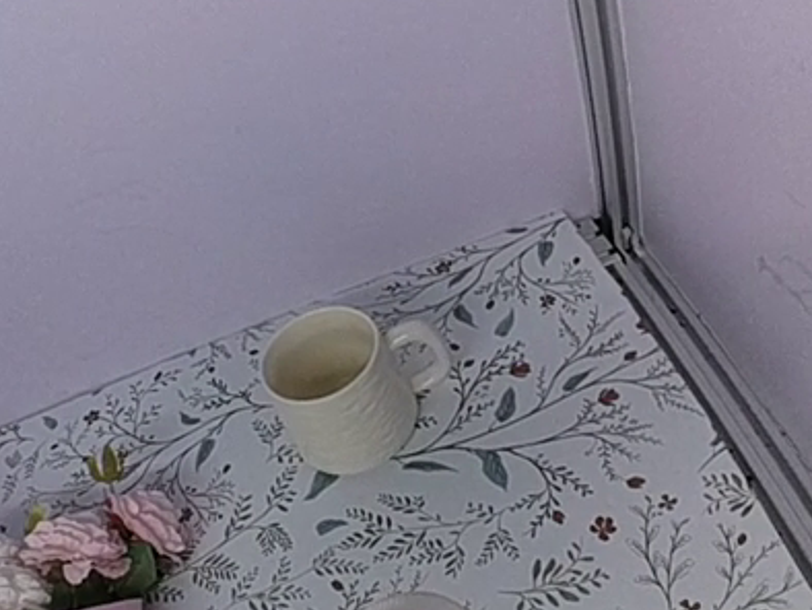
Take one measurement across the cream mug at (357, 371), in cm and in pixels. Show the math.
Real size ≈ 11.7 cm
Opposite edges: (325, 308), (399, 451)
Apparent size = √((399 - 325)² + (451 - 308)²) = 161 px
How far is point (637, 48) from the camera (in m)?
0.497
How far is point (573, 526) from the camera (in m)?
0.437
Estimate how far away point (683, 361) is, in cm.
52.2
